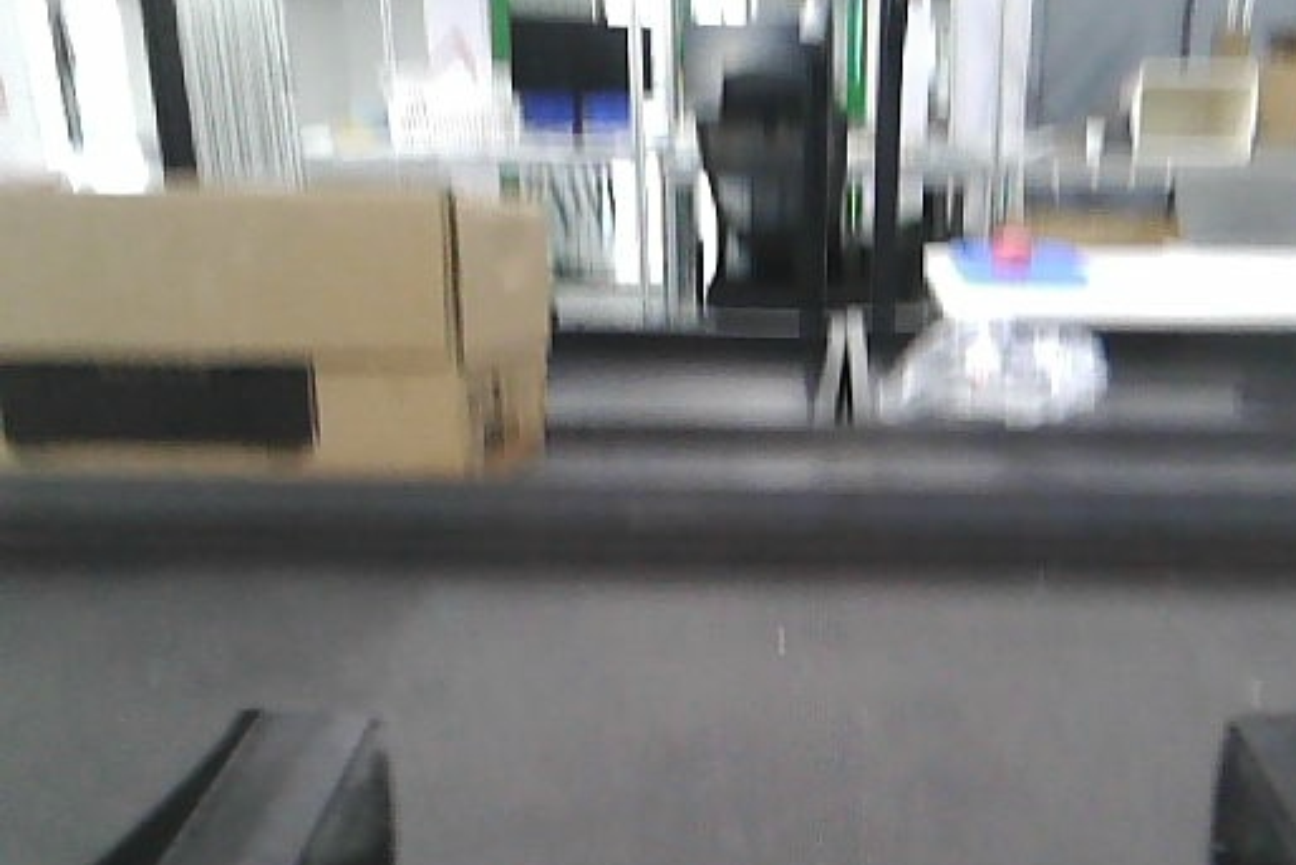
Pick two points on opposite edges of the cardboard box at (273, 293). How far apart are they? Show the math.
Real span ≈ 12.6 cm
Edges: (273, 360), (275, 196)
Span in the image = √((275 − 273)² + (360 − 196)²) = 164 px
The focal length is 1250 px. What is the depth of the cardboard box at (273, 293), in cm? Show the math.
Distance from the camera = focal length × real span / span in the image = 1250 × 12.6 / 164 = 96.0 cm
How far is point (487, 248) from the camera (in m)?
1.016
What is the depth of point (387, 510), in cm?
98.6
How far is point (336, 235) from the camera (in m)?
0.948
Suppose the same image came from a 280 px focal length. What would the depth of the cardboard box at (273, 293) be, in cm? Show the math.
Distance from the camera = focal length × real span / span in the image = 280 × 12.6 / 164 = 21.5 cm
